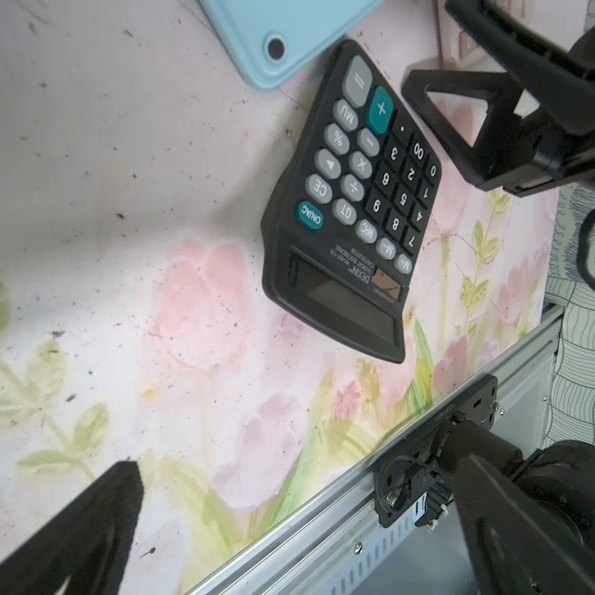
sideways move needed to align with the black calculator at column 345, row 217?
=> 2.5 cm right.
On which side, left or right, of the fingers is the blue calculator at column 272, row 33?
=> The answer is left.
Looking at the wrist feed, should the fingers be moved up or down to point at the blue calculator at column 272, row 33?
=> Direction: up.
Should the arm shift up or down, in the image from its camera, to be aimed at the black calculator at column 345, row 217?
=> Shift up.
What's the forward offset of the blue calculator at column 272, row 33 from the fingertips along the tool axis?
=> The blue calculator at column 272, row 33 is 11.8 cm ahead.
